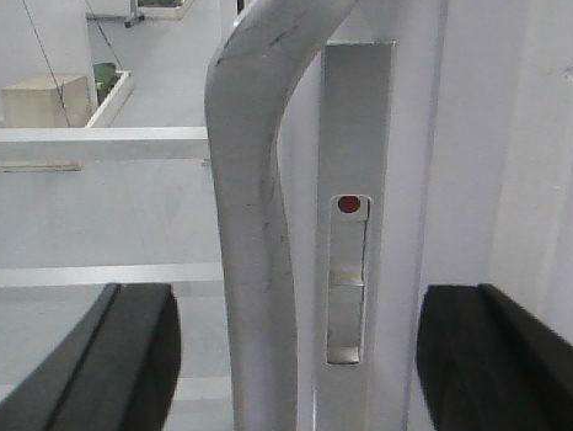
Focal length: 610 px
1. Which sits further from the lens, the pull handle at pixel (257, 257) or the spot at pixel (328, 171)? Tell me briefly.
My answer is the spot at pixel (328, 171).
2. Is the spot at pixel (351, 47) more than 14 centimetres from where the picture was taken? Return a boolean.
True
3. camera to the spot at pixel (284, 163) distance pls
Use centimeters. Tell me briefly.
The spot at pixel (284, 163) sits about 28.1 centimetres away.
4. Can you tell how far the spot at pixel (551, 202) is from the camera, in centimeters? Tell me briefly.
Looks like 27.0 centimetres.
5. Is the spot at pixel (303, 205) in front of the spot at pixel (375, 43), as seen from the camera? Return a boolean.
False
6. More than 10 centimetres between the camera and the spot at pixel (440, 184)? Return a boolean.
True
